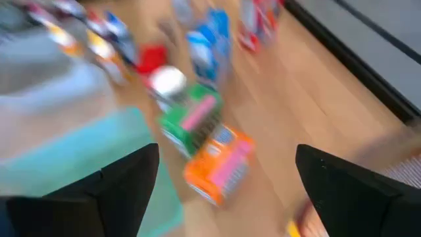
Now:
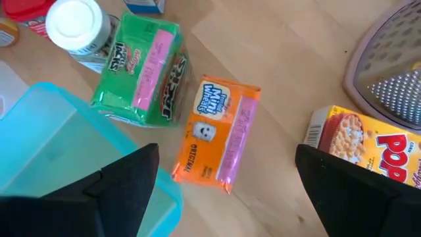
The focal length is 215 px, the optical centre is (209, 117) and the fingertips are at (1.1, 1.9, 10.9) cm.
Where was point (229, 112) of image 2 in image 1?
[231, 145]
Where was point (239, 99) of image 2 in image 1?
[240, 140]
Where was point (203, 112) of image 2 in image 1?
[216, 140]
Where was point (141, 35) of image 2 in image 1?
[198, 94]
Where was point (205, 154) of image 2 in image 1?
[208, 163]
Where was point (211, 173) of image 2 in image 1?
[207, 174]
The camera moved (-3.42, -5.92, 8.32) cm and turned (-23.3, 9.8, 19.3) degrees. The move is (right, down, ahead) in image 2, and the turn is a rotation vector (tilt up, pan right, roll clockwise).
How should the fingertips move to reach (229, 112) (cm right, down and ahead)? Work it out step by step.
Match in image 1: (231, 145)
Lens distortion: small
Without the rotation = (231, 145) rotated by (23.3, -9.8, -19.3) degrees = (188, 54)
Parallax in y = 54 − 112 = -58 px
Pixels from centre = 54 − 117 = -63 px
Depth = (focal length × move down − pixels from centre × move ahead) / parallax = (215 × (-5.92) − (-63) × 8.32) / (-58) = (-1272.8 − (-524.16)) / (-58) = -748.64 / (-58) = 12.9 cm
Right of the camera = (x − centre x) × depth / focal length = (229 − 209) × 12.9 / 215 = 1.2 cm
Down from the camera = (y − centre y) × depth / focal length = (112 − 117) × 12.9 / 215 = -0.3 cm
From the fingertips = (right, down, depth) − fingertips = (1.2, -0.3, 12.9) − (1.1, 1.9, 10.9) = (0.1, -2.2, 2.0) cm
If I closed now, would that point be between the fingertips? no
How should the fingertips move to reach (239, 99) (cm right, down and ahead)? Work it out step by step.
Match in image 1: (240, 140)
Lens distortion: small
Without the rotation = (240, 140) rotated by (23.3, -9.8, -19.3) degrees = (195, 46)
Parallax in y = 46 − 99 = -53 px
Pixels from centre = 46 − 117 = -71 px
Depth = (focal length × move down − pixels from centre × move ahead) / parallax = (215 × (-5.92) − (-71) × 8.32) / (-53) = (-1272.8 − (-590.72)) / (-53) = -682.08 / (-53) = 12.9 cm
Right of the camera = (x − centre x) × depth / focal length = (239 − 209) × 12.9 / 215 = 1.8 cm
Down from the camera = (y − centre y) × depth / focal length = (99 − 117) × 12.9 / 215 = -1.1 cm
From the fingertips = (right, down, depth) − fingertips = (1.8, -1.1, 12.9) − (1.1, 1.9, 10.9) = (0.7, -3.0, 2.0) cm
If I closed now, would that point be between the fingertips? no
